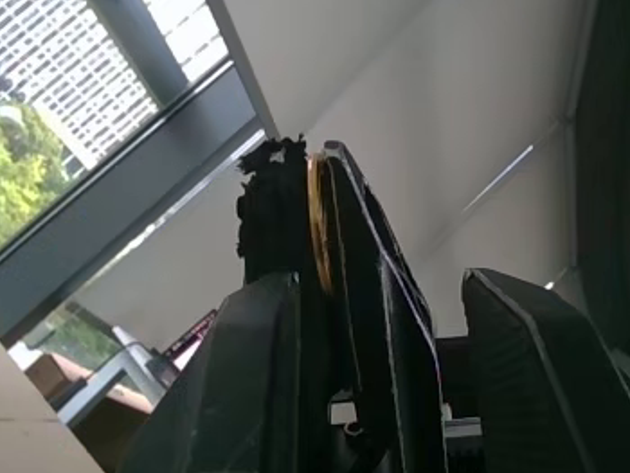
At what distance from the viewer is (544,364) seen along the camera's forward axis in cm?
7.3

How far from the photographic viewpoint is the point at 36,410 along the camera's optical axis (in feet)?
2.11

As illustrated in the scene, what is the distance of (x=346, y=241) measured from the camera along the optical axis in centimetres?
11.3

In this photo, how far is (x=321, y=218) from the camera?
0.11m

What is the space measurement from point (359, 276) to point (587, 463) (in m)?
0.06

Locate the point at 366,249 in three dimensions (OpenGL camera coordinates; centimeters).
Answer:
(0.8, -0.2, -11.3)

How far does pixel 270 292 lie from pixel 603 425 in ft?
0.16

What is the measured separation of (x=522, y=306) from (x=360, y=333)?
0.114ft

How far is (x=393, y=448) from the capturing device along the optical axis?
118mm

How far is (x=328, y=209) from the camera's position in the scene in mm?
112

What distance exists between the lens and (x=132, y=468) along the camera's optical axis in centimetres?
6.6

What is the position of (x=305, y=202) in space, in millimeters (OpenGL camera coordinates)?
(-1, 5, -110)

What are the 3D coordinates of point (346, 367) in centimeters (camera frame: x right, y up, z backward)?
(0.5, -2.1, -11.5)

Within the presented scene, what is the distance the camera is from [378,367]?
0.11 m

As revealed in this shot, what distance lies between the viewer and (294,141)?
0.426 ft
